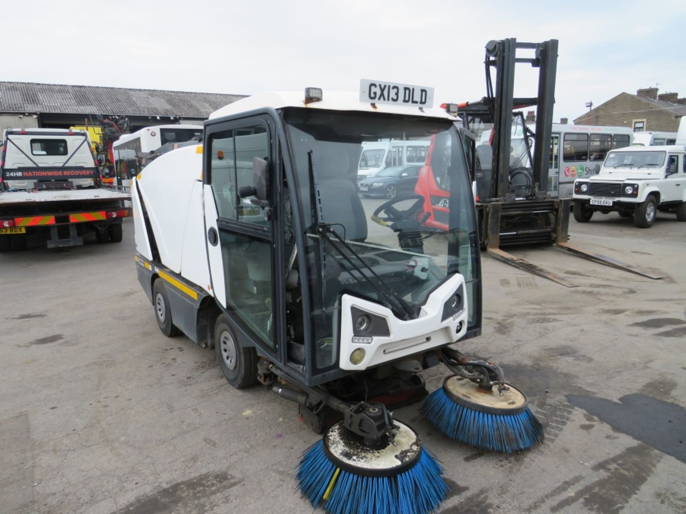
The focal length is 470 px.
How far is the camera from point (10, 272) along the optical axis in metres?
8.53

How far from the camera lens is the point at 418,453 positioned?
8.21ft

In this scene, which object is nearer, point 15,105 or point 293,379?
point 293,379

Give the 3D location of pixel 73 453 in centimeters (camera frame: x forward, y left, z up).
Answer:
(310, 178, -130)

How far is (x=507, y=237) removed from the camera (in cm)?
887

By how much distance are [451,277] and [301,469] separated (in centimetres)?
151

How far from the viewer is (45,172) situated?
1151 centimetres

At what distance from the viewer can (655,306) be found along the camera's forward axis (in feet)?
19.0

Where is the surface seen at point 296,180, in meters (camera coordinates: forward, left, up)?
(2.56, 0.25, 0.42)

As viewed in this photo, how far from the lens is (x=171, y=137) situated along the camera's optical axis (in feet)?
47.7

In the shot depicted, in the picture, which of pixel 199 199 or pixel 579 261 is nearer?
pixel 199 199

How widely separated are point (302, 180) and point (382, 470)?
1.58 metres

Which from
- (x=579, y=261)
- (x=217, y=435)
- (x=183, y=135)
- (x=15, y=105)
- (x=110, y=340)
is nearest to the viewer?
(x=217, y=435)

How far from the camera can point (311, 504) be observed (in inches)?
101

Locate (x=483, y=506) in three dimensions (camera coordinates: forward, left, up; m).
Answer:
(2.54, -0.76, -1.35)

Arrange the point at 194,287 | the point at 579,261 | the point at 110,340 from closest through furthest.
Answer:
the point at 194,287 → the point at 110,340 → the point at 579,261

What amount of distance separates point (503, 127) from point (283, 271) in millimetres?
7193

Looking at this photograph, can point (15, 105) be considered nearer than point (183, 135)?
No

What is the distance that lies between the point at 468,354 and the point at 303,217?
266cm

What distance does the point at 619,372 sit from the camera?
13.5 ft

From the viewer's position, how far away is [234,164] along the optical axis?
3.17 meters

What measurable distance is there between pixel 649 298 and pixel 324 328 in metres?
5.39

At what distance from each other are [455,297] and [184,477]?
2.01 metres
